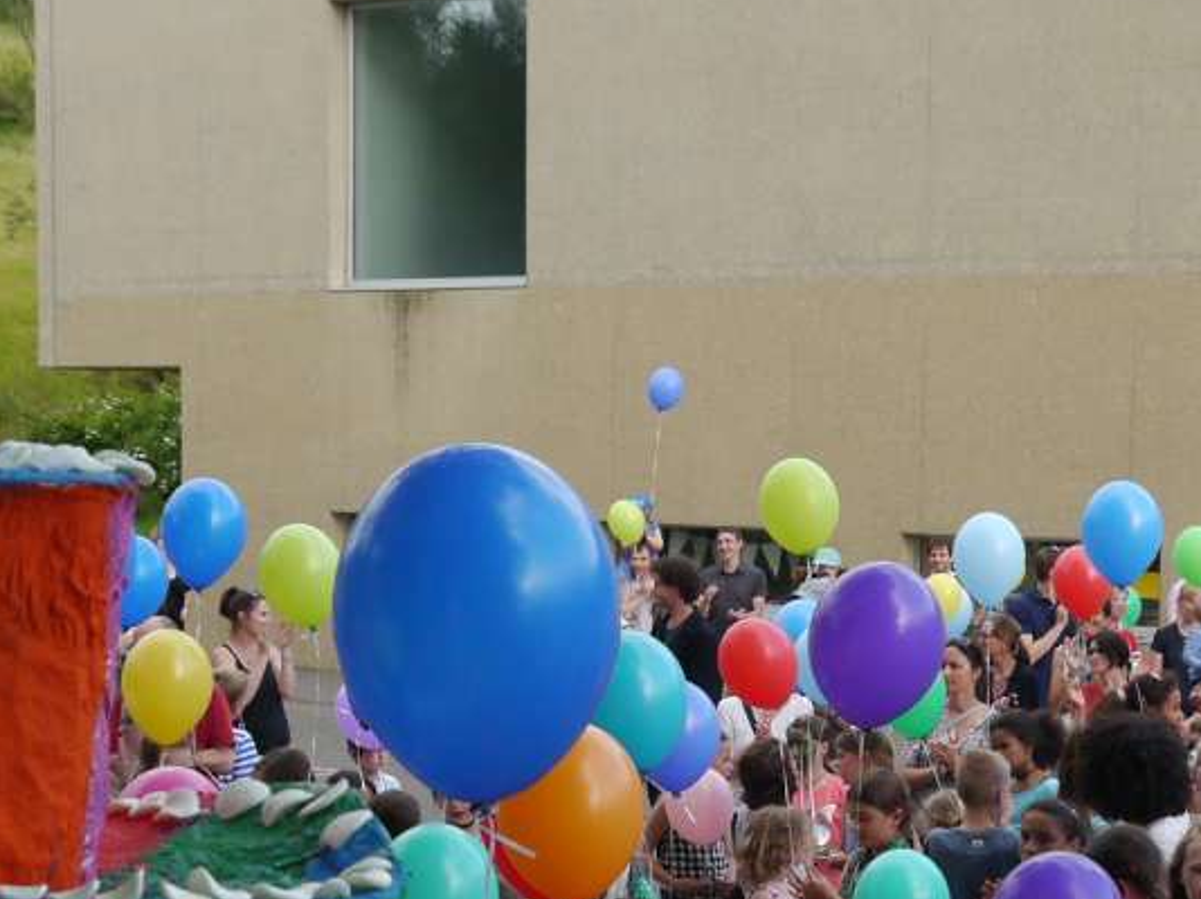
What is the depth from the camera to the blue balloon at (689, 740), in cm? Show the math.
Edges: (713, 699), (663, 794)
Real span parallel to the image plane ≈ 35.0 cm
Span in the image = √((713 − 663)² + (794 − 699)²) = 107 px
Focal length ≈ 2650 px
Depth = focal length × real span ÷ span in the image = 2650 × 35.0 ÷ 107 = 866.8 cm
